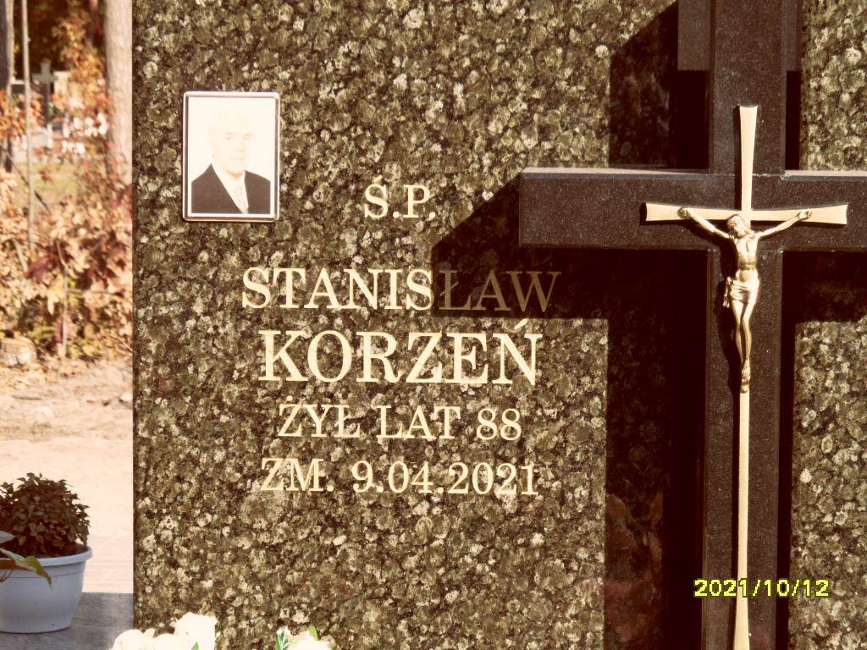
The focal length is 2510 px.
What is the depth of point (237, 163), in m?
3.025
